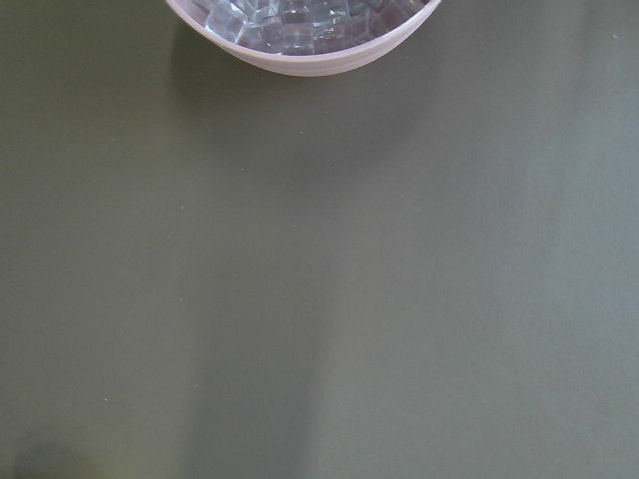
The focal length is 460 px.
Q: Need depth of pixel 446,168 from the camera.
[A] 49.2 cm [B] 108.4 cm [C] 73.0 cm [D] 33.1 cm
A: [D]
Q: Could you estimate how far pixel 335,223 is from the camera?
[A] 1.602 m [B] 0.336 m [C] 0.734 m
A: [B]
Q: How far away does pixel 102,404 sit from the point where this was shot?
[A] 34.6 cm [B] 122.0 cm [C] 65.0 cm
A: [A]
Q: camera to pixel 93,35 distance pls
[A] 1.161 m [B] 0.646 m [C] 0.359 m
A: [C]
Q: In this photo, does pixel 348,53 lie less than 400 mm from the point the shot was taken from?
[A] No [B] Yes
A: [B]
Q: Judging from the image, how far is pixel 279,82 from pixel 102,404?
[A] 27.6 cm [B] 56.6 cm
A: [A]
